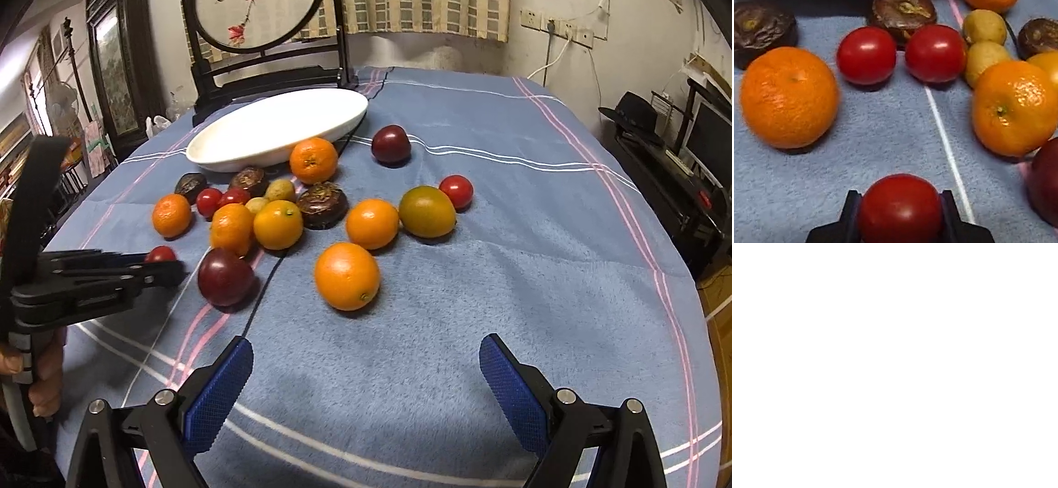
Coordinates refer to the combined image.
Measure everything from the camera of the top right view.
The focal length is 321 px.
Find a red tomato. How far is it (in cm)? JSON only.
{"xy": [901, 215], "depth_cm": 9.9}
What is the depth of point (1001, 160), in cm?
14.6
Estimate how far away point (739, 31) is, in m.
0.150
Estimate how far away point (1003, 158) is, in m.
0.147
